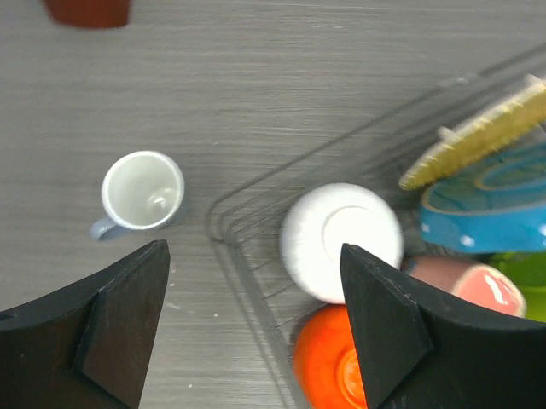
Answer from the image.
- the blue plate at (531, 200) z-depth: 25 centimetres.
- sideways offset of the woven plate at (491, 129) from fingertips: 18 centimetres to the right.
- the blue plate at (531, 200) lateral side relative to the gripper: Right.
- fingertip distance (the white bowl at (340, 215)): 18 centimetres.
- estimated depth of the woven plate at (491, 129): 27 centimetres.
